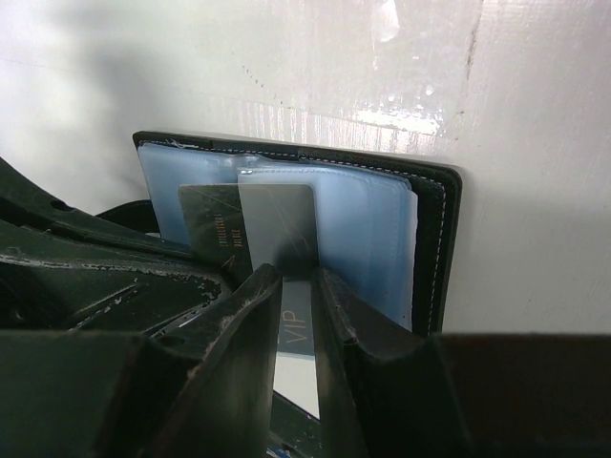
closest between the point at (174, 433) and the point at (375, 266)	the point at (174, 433)
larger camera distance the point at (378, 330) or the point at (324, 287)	the point at (324, 287)
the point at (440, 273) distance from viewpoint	0.119m
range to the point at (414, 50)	0.101m
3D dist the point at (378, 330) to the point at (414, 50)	0.075m
